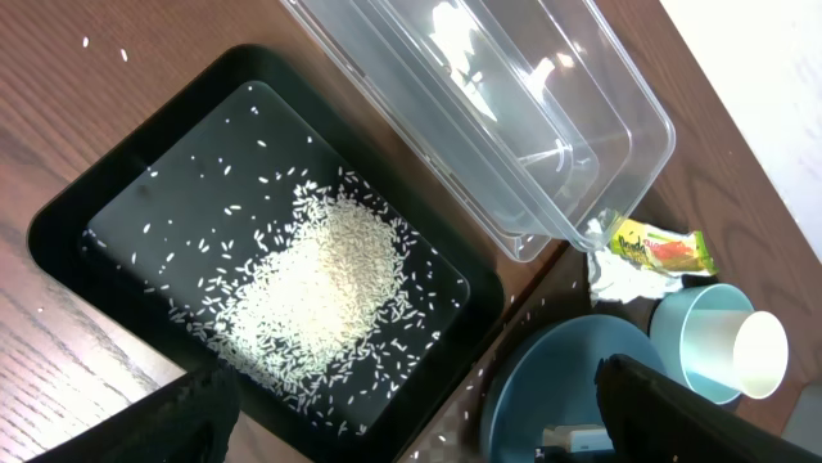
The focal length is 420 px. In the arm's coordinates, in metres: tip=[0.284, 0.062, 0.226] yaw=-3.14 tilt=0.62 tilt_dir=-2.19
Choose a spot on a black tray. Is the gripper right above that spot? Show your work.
Black tray: at (116, 197)
Spot straight below the gripper: (292, 285)
Offset right in the image ≈ -0.114 m
Offset up in the image ≈ 0.060 m
Image right, in the arm's axes = (cos(yaw), sin(yaw)) = (cos(-3.14), sin(-3.14)) = (-1.000, -0.002)
Image up, in the arm's axes = (-sin(yaw), cos(yaw)) = (0.002, -1.000)
Move = offset right × image right + offset up × image up = -0.114 × (-1.000, -0.002) + 0.060 × (0.002, -1.000) = (0.114, -0.060) m
Target = tip + move = (0.284, 0.062) + (0.114, -0.060) = (0.398, 0.002) m
Length of the move = √(0.114² + (-0.060)²) = 0.129 m
Lined up (within 0.02 m)? 0.129 ≥ 0.02, so no
